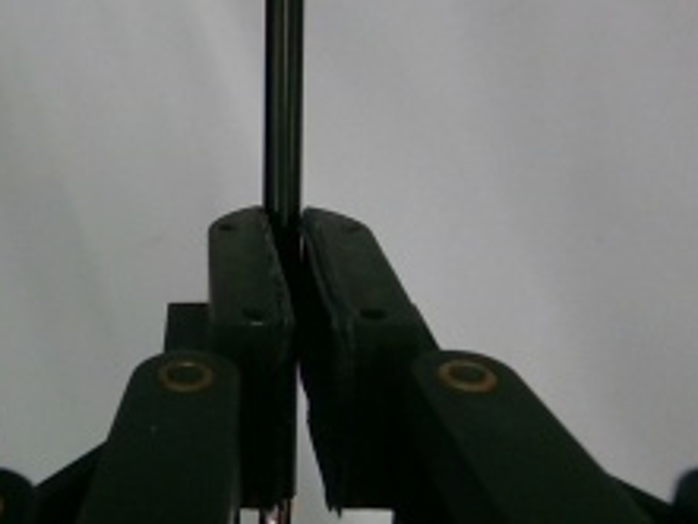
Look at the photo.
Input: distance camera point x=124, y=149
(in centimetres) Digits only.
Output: 21.8
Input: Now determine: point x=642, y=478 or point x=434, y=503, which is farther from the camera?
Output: point x=642, y=478
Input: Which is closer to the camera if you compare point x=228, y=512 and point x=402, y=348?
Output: point x=228, y=512
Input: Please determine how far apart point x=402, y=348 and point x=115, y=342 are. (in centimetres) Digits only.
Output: 15.4
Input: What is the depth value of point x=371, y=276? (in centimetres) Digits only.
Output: 8.8
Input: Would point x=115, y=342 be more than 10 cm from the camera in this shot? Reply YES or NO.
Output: YES.
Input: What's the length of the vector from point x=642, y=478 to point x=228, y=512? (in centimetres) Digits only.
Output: 18.2
